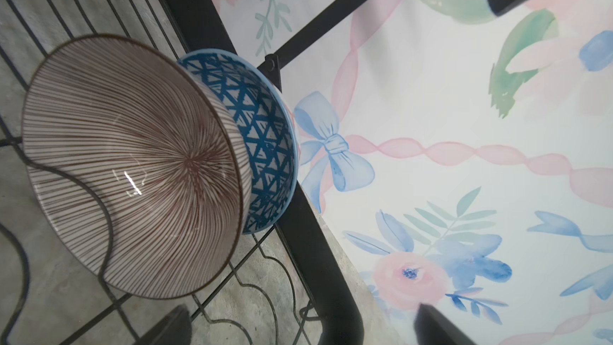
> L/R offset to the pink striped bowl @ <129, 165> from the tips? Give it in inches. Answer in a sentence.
The left-right offset of the pink striped bowl @ <129, 165> with respect to the end effector is 4.1 inches to the left.
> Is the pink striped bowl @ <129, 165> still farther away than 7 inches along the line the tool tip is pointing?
No.
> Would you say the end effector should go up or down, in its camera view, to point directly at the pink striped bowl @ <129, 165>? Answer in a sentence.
To aim directly at the pink striped bowl @ <129, 165>, the end effector must shift, in its own camera frame, up.
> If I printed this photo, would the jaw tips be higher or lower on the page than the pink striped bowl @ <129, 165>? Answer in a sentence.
The jaw tips are lower in the photo.
